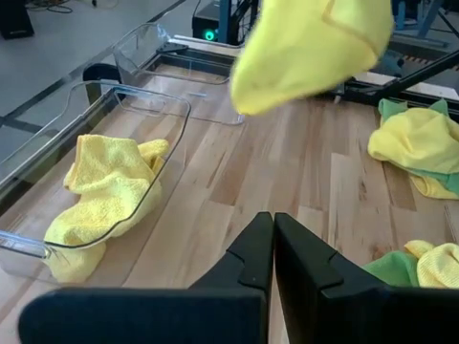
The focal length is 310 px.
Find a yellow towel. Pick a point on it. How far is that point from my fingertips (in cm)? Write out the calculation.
Where the fingertips would meet: at (275, 228), depth ≈ 11.0 cm
Yellow towel: at (116, 166), depth ≈ 38.4 cm
Forward = object depth − fingertip depth = 38.4 − 11.0 = 27.4 cm
Right of the fingertips ≈ -17.2 cm
Down from the fingertips ≈ -2.9 cm
Total distance = √(forward² + right² + down²) = √(27.4² + (-17.2)² + (-2.9)²) = 32.5 cm
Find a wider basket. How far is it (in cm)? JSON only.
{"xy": [131, 113], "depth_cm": 57.7}
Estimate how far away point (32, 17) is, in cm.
321.7
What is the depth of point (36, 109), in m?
2.034
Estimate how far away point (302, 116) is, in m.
0.631
